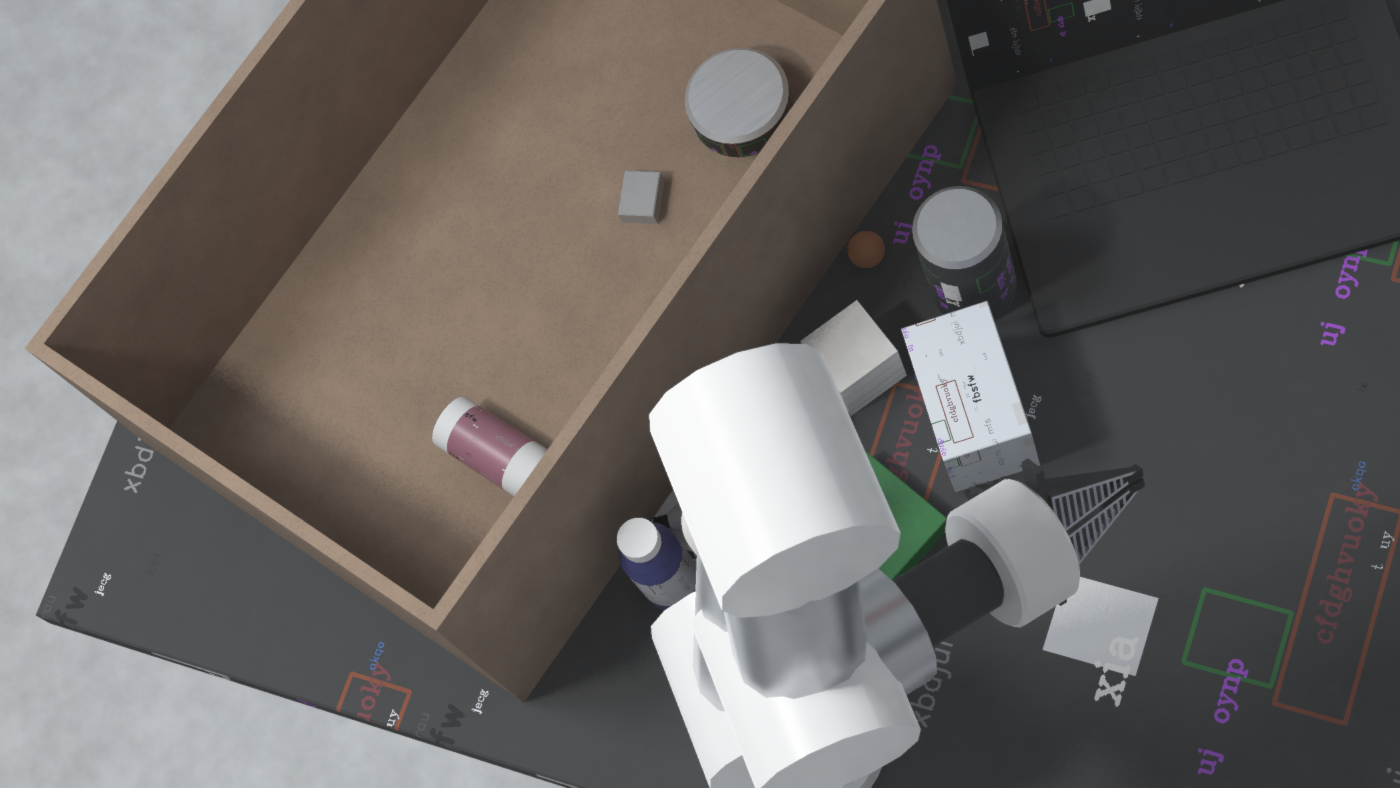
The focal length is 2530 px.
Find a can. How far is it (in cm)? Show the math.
Pixel: (737, 101)
Edge pixels: (704, 143), (767, 55)
Size in the image = sqrt((767 - 704)**2 + (143 - 55)**2) = 108 px
True size ~ 8.8 cm
Distance from the camera = focal length * true size / size in the image = 2530 * 8.8 / 108 = 206.1 cm
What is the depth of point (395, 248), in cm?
207.9
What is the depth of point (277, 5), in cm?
319.8
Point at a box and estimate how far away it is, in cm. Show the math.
Pixel: (970, 396)
Edge pixels: (928, 410), (1014, 382)
Size in the image = sqrt((1014 - 928)**2 + (410 - 382)**2) = 90 px
True size ~ 6.6 cm
Distance from the camera = focal length * true size / size in the image = 2530 * 6.6 / 90 = 185.5 cm
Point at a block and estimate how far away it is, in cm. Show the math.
Pixel: (857, 356)
Edge pixels: (829, 321), (881, 393)
Size in the image = sqrt((881 - 829)**2 + (393 - 321)**2) = 89 px
True size ~ 6.9 cm
Distance from the camera = focal length * true size / size in the image = 2530 * 6.9 / 89 = 196.1 cm
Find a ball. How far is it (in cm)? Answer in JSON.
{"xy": [866, 249], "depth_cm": 196.4}
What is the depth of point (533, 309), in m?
2.034
